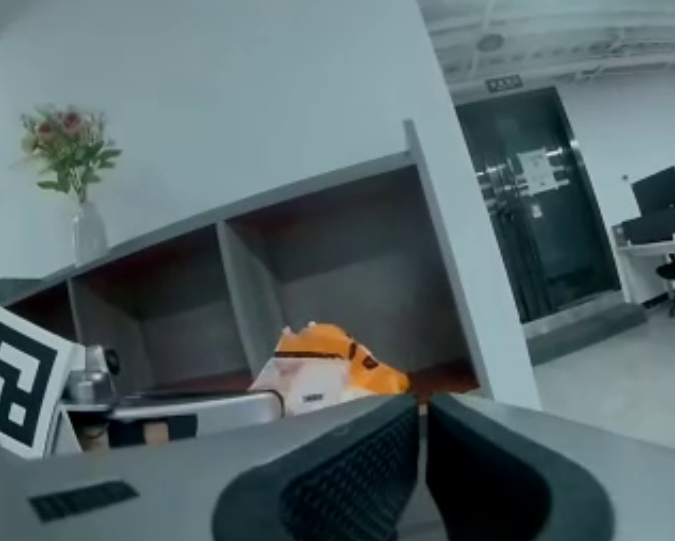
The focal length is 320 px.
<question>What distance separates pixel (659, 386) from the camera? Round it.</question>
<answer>1.4m</answer>
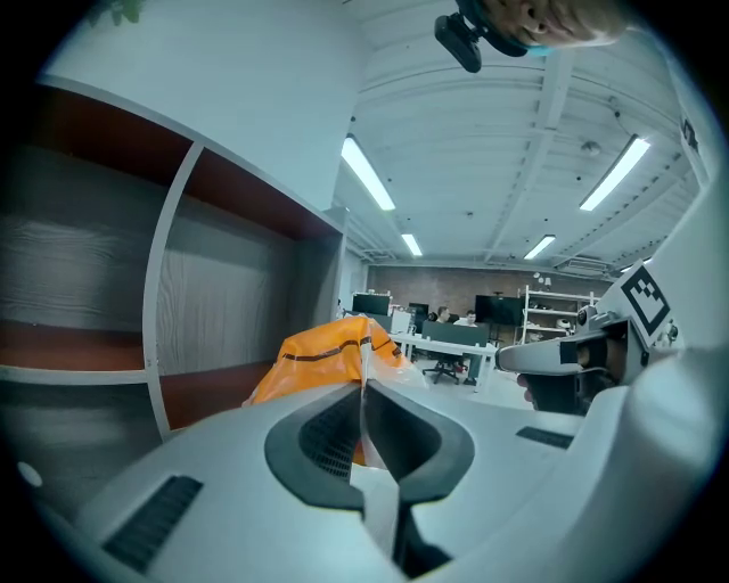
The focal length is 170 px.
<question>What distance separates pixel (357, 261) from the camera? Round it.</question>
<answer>5.3m</answer>
